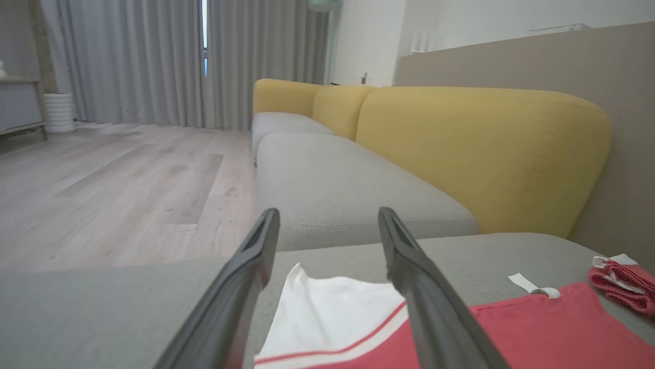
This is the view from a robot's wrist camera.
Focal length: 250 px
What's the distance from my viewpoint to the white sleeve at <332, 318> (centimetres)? Approx. 25 cm.
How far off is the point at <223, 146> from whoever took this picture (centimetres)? Approx. 239 cm.
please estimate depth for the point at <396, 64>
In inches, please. Approx. 68 in.
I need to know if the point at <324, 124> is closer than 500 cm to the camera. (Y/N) Y.
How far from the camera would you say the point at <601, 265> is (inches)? Approx. 13 in.
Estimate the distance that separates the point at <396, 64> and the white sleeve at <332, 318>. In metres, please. Approx. 1.88 m.
